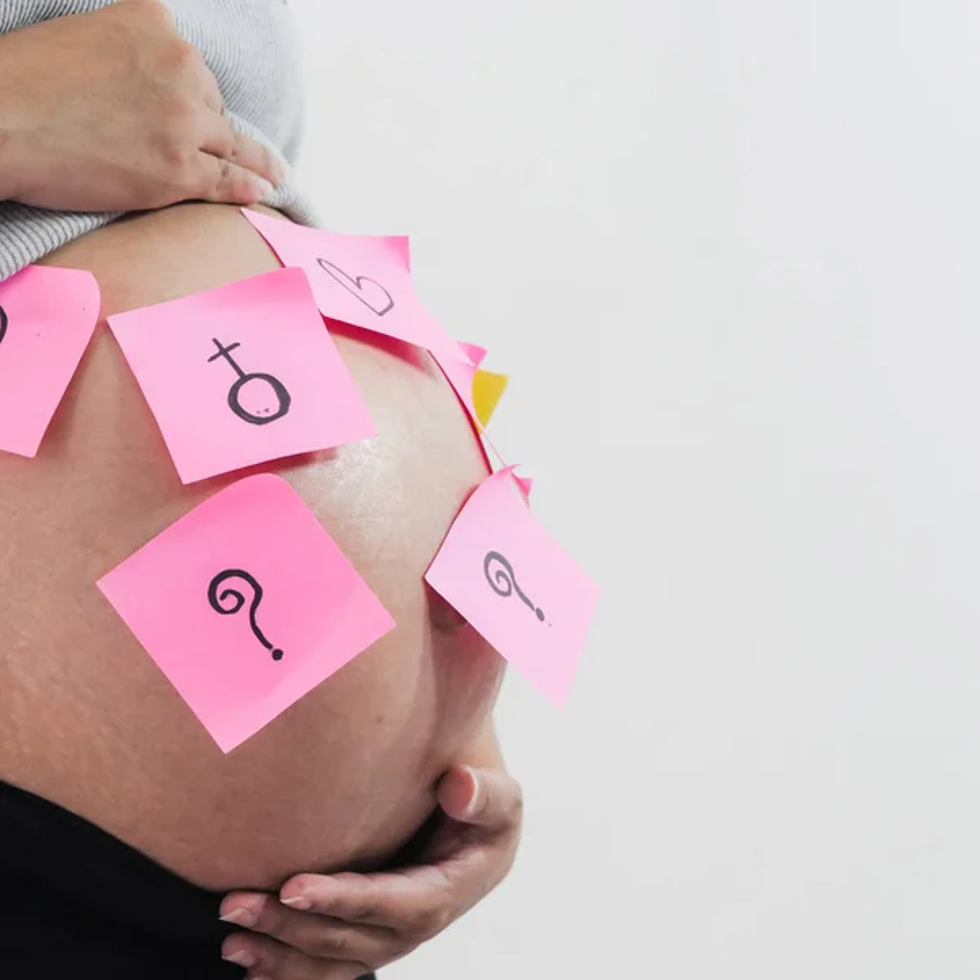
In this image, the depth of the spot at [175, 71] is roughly 0.616 m.
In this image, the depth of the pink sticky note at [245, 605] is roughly 0.557 m.
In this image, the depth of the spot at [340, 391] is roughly 0.585 m.
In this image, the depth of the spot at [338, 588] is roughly 0.562 m.
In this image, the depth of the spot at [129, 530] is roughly 0.550 m.
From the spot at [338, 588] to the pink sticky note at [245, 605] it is 0.033 m.
